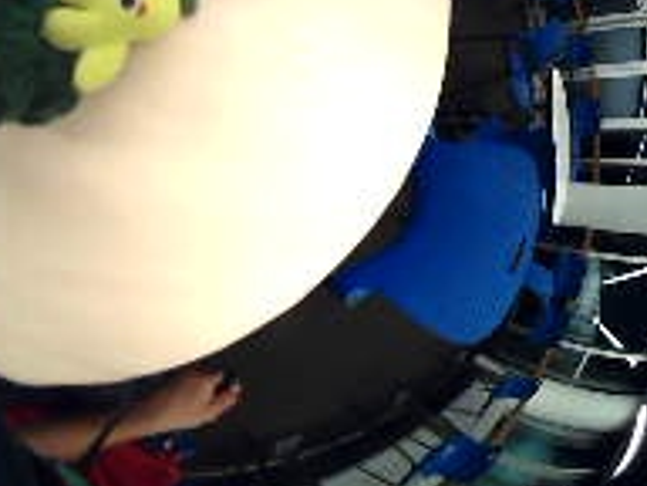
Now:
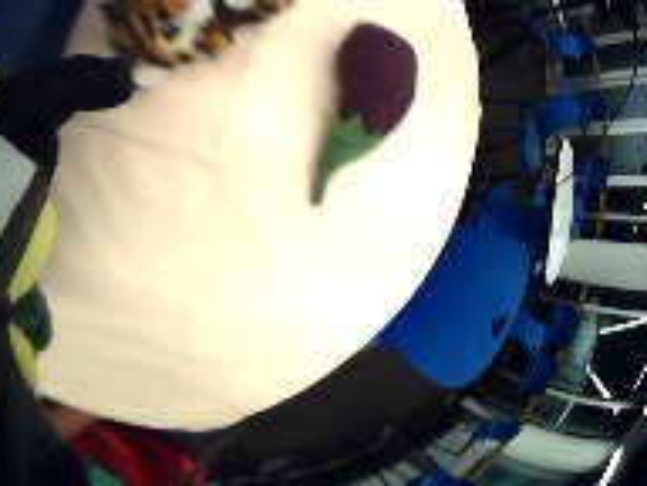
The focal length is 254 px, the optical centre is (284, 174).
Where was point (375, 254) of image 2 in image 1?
[320, 108]
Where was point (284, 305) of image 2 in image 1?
[162, 172]
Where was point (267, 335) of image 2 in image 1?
[142, 228]
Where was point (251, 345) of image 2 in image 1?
[118, 246]
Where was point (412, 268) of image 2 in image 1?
[388, 147]
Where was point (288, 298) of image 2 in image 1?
[166, 160]
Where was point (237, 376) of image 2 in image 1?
[111, 303]
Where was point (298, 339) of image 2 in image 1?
[201, 241]
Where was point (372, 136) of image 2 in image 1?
out of view
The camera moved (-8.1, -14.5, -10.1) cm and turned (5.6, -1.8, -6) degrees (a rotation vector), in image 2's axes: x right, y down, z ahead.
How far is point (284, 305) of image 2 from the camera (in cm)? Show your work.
Match in image 1: (162, 172)
Lens distortion: too large to triangulate
Depth by eye ≈ 27.4 cm
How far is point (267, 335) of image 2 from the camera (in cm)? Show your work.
Match in image 1: (142, 228)
Lens distortion: too large to triangulate
Depth by eye ≈ 26.7 cm
